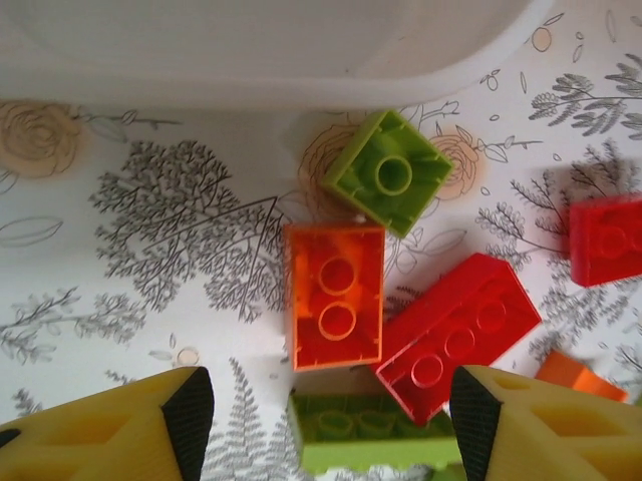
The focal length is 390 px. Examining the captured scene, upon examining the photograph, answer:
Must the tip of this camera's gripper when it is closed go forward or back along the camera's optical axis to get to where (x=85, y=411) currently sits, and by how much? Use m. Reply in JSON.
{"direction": "back", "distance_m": 0.024}

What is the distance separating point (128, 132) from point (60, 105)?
0.83 inches

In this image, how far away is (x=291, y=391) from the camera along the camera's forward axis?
0.515 feet

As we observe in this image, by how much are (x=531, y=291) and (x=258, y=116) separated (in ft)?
0.461

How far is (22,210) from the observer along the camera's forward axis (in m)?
0.125

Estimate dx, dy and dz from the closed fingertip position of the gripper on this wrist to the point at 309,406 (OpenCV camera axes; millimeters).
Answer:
(-8, 30, 58)

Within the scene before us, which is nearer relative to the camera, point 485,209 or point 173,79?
point 173,79

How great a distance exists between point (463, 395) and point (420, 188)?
7.1cm

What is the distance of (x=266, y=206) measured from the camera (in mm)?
143

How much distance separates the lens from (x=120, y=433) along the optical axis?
6.2 centimetres

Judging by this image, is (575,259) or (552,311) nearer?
(575,259)

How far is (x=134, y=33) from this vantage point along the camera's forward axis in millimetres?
123

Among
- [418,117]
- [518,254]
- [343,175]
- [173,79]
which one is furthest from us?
[518,254]

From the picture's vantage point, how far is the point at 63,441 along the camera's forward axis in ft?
0.203

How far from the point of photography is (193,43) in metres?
0.127

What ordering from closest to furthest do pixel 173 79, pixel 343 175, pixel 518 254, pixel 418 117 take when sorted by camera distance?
1. pixel 173 79
2. pixel 343 175
3. pixel 418 117
4. pixel 518 254

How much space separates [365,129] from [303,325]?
69 mm

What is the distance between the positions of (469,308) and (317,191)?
72 mm

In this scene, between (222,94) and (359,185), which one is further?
(359,185)

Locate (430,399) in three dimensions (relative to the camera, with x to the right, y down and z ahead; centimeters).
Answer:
(4.0, 6.0, 14.6)

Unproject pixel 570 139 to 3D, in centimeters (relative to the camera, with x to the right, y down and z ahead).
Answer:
(10.7, -4.4, 16.9)

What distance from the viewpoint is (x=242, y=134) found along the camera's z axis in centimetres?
13.7

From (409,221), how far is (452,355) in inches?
2.16

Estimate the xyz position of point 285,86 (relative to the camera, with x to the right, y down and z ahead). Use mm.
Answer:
(-8, -30, 76)

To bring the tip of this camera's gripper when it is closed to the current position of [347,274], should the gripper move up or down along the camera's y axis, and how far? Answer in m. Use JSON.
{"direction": "up", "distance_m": 0.023}

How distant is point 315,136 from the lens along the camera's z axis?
14.3cm

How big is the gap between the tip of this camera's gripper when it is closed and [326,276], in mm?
44
